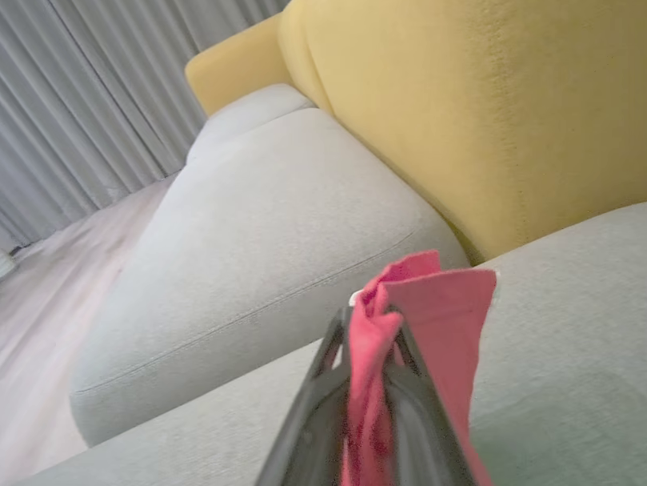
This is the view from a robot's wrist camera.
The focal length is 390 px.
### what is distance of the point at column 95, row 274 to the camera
Roughly 2027 mm.

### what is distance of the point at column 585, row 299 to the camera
Roughly 238 mm.

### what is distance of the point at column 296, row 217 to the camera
Roughly 585 mm.

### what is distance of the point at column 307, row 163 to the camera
Roughly 781 mm.

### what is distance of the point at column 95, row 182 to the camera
Roughly 3362 mm.

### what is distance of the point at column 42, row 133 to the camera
Roughly 3179 mm.

